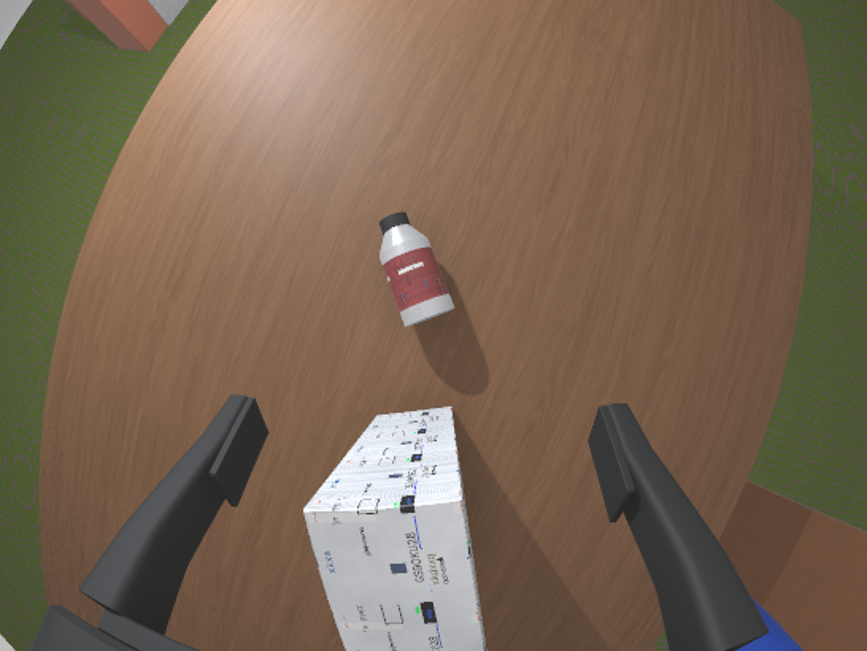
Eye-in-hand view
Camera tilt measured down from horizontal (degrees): 89
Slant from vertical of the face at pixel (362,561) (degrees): 90
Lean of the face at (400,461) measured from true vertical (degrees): 0
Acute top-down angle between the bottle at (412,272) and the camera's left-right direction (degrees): 69
